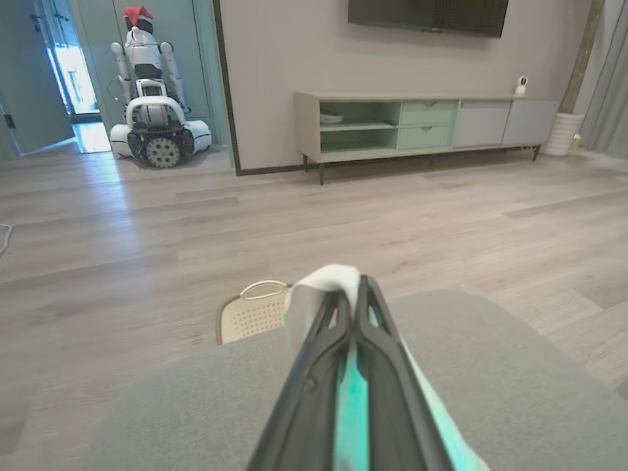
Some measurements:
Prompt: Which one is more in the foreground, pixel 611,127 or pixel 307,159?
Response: pixel 307,159

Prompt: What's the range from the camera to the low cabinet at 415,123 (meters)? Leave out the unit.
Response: 2.09

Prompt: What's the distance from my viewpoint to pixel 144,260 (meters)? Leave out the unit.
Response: 1.28

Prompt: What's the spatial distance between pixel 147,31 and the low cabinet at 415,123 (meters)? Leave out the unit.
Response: 1.89

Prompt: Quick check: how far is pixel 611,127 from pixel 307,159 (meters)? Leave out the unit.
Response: 3.04

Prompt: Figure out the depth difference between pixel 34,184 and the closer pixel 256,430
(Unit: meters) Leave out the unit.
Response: 1.89

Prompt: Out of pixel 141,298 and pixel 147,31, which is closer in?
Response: pixel 141,298

